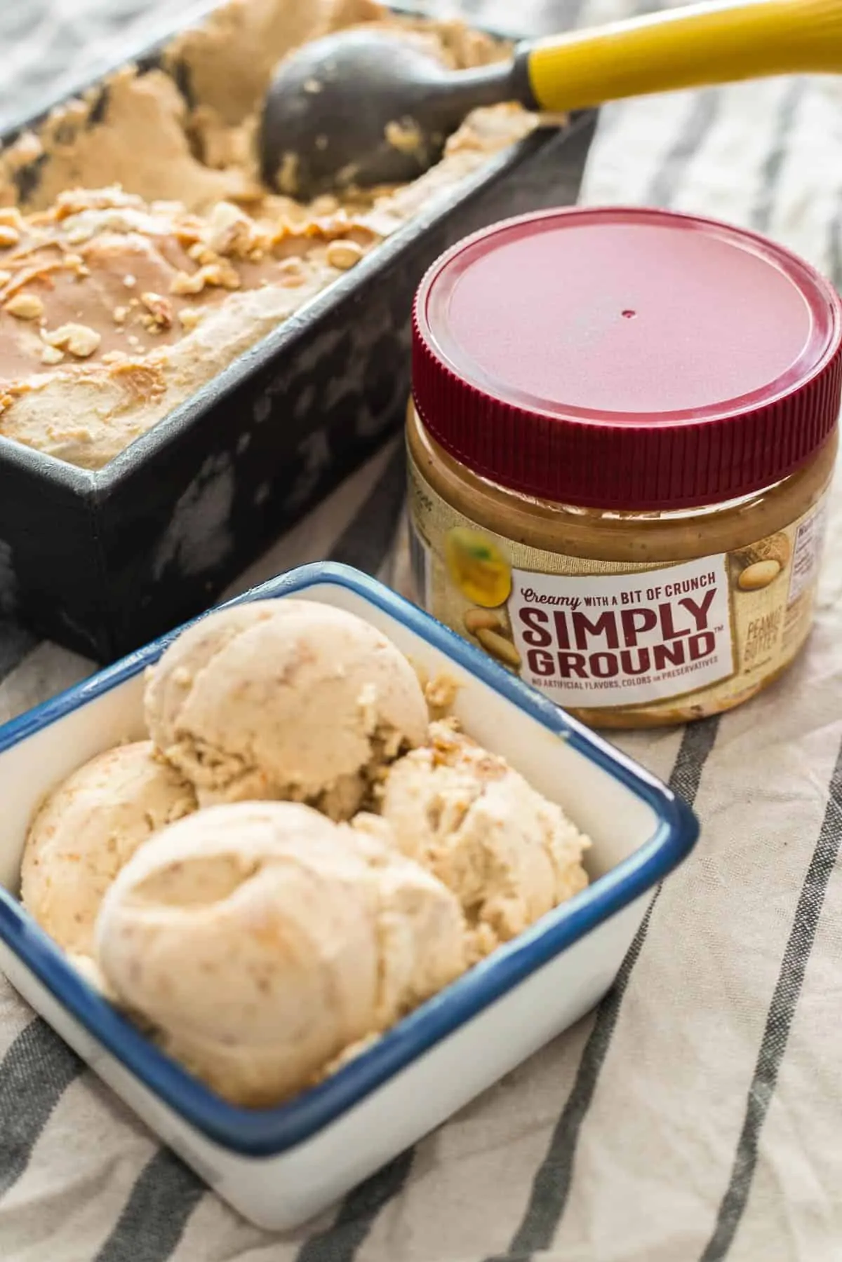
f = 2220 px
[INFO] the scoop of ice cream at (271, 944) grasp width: 5.8 cm
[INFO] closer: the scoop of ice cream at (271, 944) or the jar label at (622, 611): The scoop of ice cream
